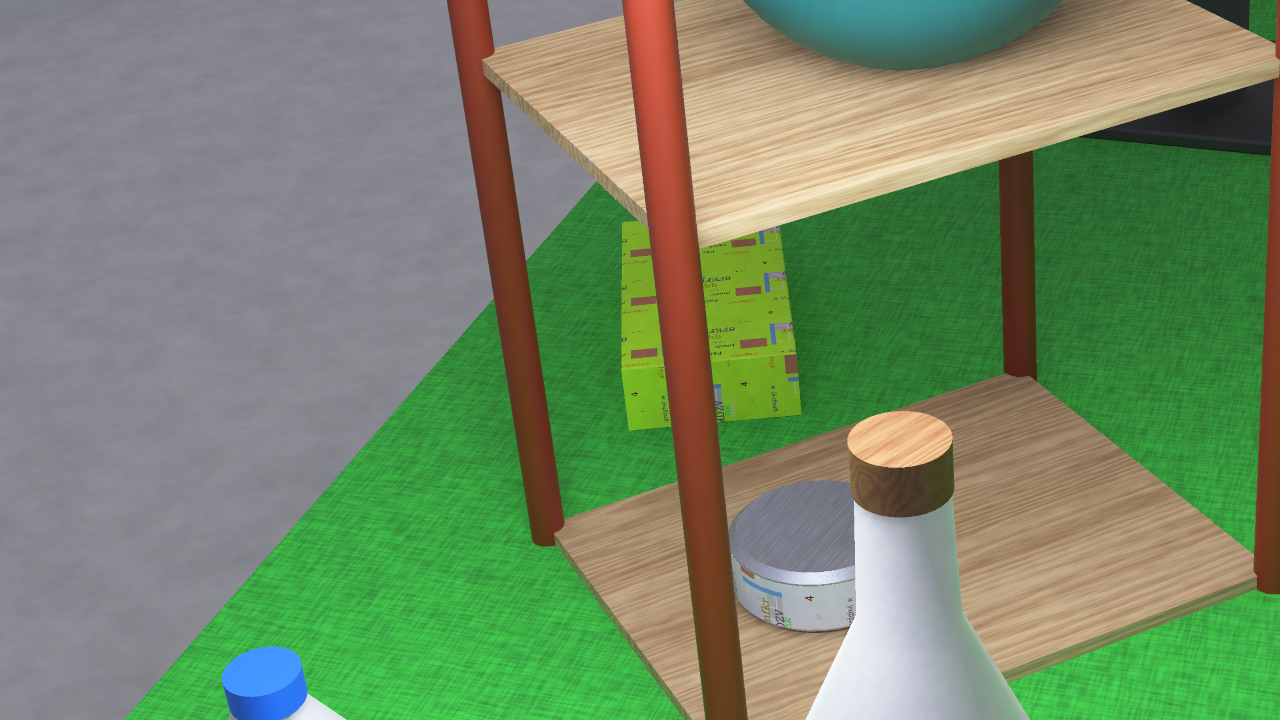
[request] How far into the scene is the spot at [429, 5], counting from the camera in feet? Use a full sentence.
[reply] The spot at [429, 5] has a depth from the camera of 12.2 ft.
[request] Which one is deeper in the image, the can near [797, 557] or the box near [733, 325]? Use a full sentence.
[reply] In terms of distance to the camera, between the box near [733, 325] and the can near [797, 557] the larger belongs to the box.
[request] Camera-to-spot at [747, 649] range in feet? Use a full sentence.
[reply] Seen from the camera, the spot at [747, 649] lies at a depth of 3.4 ft.
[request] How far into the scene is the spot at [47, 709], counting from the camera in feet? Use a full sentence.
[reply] The camera sees the spot at [47, 709] at a depth of 7.0 ft.
